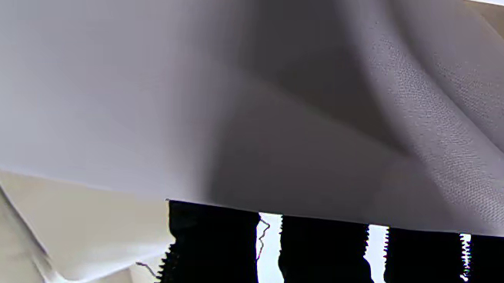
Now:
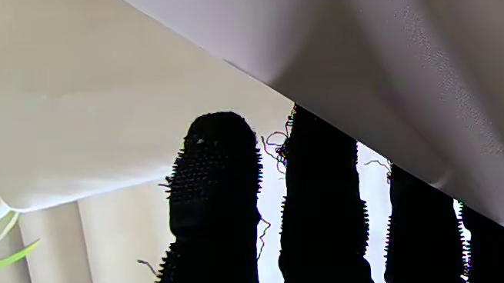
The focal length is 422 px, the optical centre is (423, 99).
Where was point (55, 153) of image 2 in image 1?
[106, 222]
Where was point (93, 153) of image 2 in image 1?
[142, 218]
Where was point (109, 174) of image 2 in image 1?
[158, 238]
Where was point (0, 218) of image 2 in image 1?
out of view
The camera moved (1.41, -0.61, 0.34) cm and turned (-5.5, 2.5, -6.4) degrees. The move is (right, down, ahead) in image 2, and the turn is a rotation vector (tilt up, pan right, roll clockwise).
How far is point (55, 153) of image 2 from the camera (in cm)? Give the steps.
Match in image 1: (106, 222)
Lens distortion: too large to triangulate
Depth ≈ 36.2 cm
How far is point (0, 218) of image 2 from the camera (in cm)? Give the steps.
Match in image 1: out of view, so can't triangulate
Depth ≈ 34.4 cm
